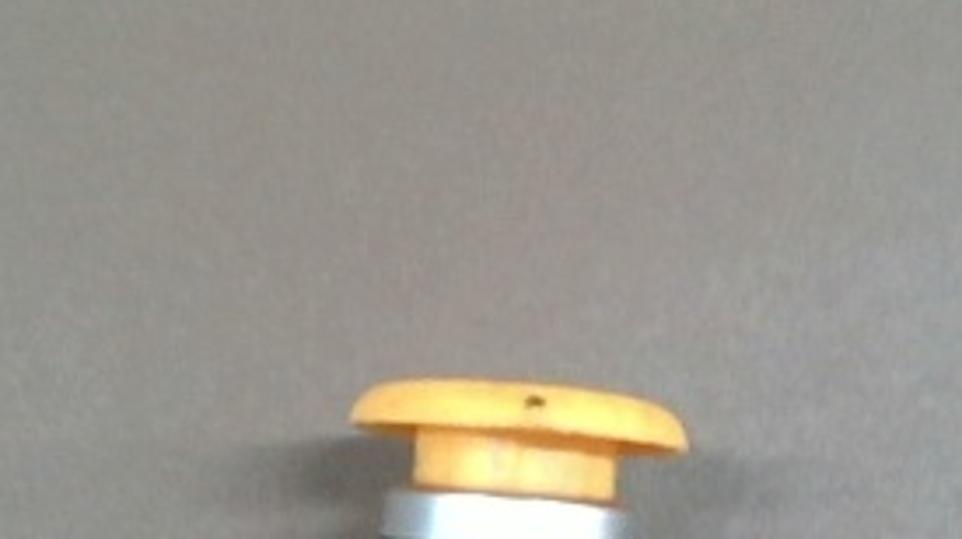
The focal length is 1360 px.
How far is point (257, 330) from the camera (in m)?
0.17
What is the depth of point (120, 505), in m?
0.17
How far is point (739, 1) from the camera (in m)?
0.18
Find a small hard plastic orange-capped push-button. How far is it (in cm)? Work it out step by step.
Location: (491, 435)
Endpoints: (357, 425), (678, 452)
Size in the image = sqrt((678 - 357)**2 + (452 - 425)**2) = 322 px
True size ~ 3.5 cm
Distance = focal length * true size / size in the image = 1360 * 3.5 / 322 = 14.8 cm
